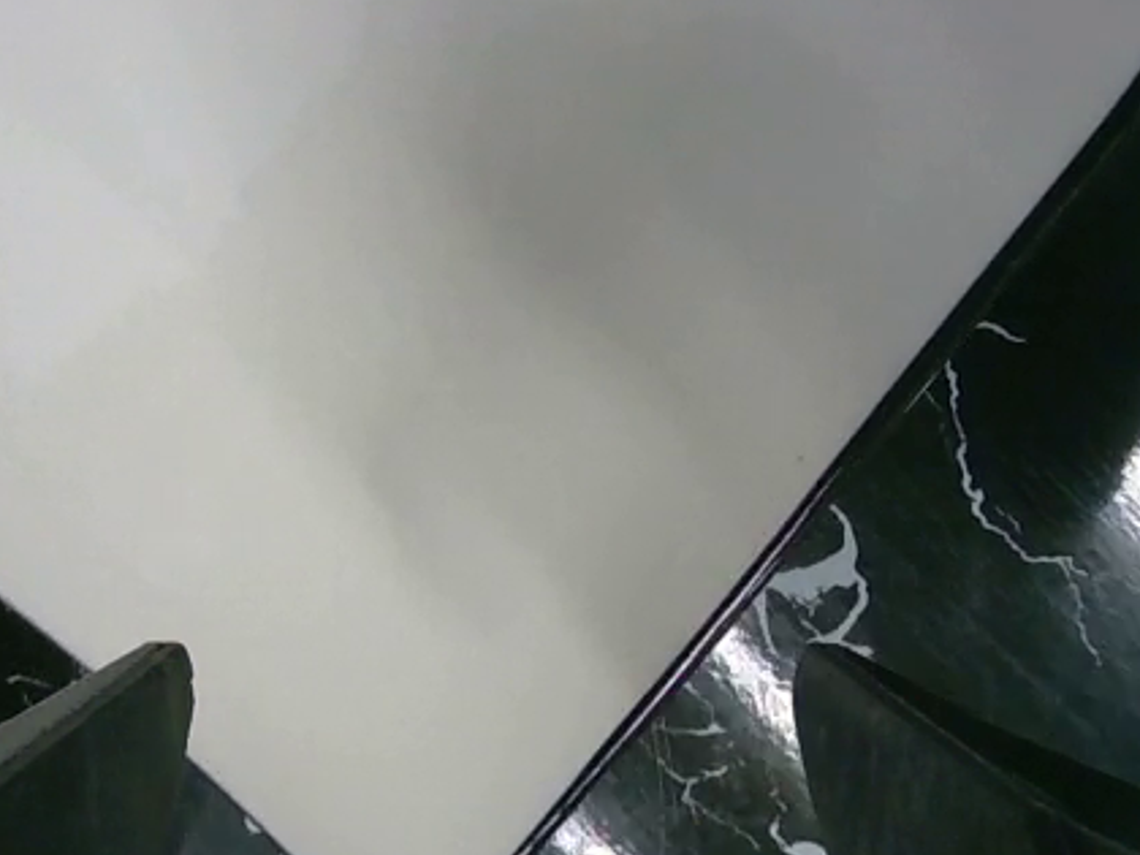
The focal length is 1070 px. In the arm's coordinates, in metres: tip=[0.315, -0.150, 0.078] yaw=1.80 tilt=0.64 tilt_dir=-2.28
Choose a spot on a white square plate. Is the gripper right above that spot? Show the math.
White square plate: pixel (356, 283)
Going straight down, the gripper lands at: (619, 531)
Gap right in the picture: about -0.052 m
Gap up in the picture: about 0.044 m
Picture right, in the arm's axes = (cos(yaw), sin(yaw)) = (cos(1.80), sin(1.80)) = (-0.227, 0.974)
Picture up, in the arm's axes = (-sin(yaw), cos(yaw)) = (-0.974, -0.227)
Move = gap right * picture right + gap up * picture up = -0.052 * (-0.227, 0.974) + 0.044 * (-0.974, -0.227) = (-0.031, -0.061) m
Goal = tip + move = (0.315, -0.150) + (-0.031, -0.061) = (0.284, -0.211) m
Length of the move = sqrt((-0.031)^2 + (-0.061)^2) = 0.068 m
Lined up (within 0.02 m)? 0.068 >= 0.02, so no
